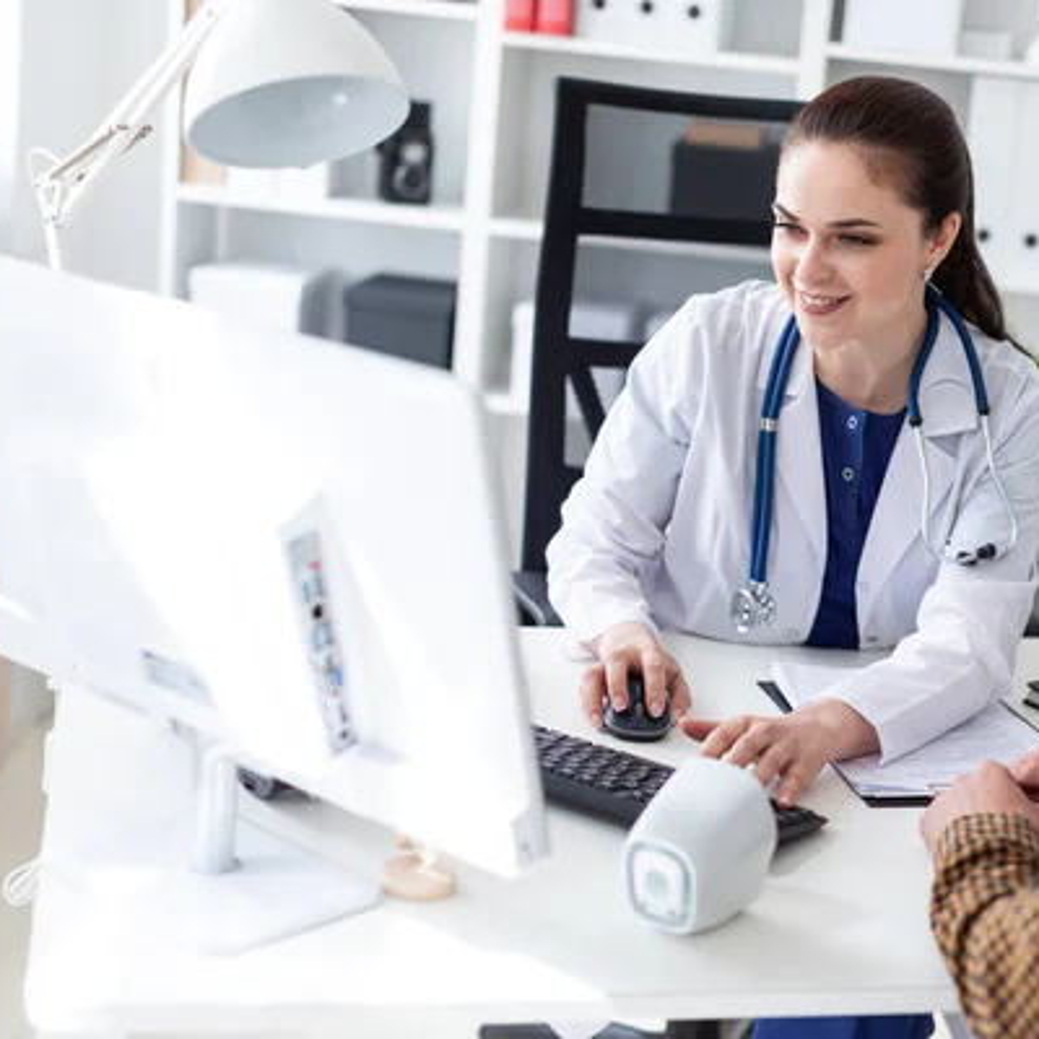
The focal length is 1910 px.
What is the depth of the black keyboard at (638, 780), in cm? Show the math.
Edges: (534, 741), (818, 831)
True span ≈ 22.5 cm
Span in the image = sqrt((818 - 534)^2 + (831 - 741)^2) = 298 px
Depth = focal length * true span / span in the image = 1910 * 22.5 / 298 = 144.2 cm
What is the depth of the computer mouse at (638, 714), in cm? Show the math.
Edges: (641, 677), (603, 731)
True span ≈ 5.6 cm
Span in the image = sqrt((641 - 603)^2 + (731 - 677)^2) = 66 px
Depth = focal length * true span / span in the image = 1910 * 5.6 / 66 = 162.1 cm
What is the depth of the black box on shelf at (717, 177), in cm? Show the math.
Edges: (670, 170), (776, 170)
True span ≈ 12.8 cm
Span in the image = 776 - 670 = 106 px
Depth = focal length * true span / span in the image = 1910 * 12.8 / 106 = 230.6 cm
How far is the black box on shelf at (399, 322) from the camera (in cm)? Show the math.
Edges: (342, 319), (454, 319)
True span ≈ 20.3 cm
Span in the image = 454 - 342 = 112 px
Depth = focal length * true span / span in the image = 1910 * 20.3 / 112 = 346.2 cm
